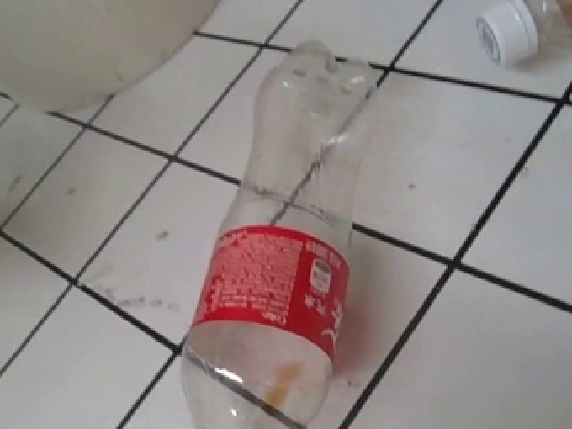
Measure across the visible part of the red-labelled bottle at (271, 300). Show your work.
Physical size ≈ 5.7 cm
Endpoints: (206, 281), (340, 321)
Apparent size = √((340 - 206)² + (321 - 281)²) = 140 px
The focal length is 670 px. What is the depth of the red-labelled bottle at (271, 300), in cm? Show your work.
Depth = focal length · physical size / apparent size = 670 · 5.7 / 140 = 27.3 cm
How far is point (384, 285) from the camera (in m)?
0.308
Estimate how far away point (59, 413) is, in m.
0.356
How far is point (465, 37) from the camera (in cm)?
36.5
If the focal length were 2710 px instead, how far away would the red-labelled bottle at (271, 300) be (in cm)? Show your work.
Depth = focal length · physical size / apparent size = 2710 · 5.7 / 140 = 110.3 cm
